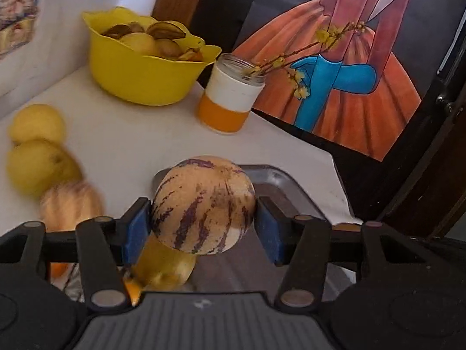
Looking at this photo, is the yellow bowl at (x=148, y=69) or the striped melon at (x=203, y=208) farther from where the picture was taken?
The yellow bowl is deeper.
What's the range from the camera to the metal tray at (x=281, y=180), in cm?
40.5 centimeters from the camera.
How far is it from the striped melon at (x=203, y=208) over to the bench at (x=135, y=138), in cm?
I get 27.1 centimeters.
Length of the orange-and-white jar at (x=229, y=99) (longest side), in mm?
Approximately 110 millimeters.
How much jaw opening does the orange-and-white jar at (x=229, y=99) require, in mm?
73 millimeters or so.
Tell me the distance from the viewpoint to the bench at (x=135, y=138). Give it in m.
Its depth is about 0.387 meters.
